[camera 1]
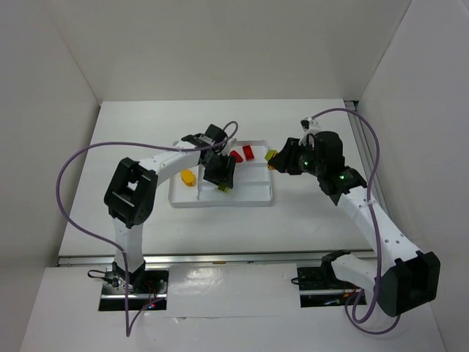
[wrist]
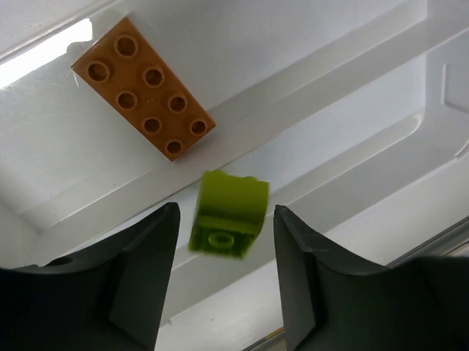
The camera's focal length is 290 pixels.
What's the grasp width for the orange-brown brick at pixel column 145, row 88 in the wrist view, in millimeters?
A gripper closing on the orange-brown brick at pixel column 145, row 88 in the wrist view needs an opening of about 31 millimeters.

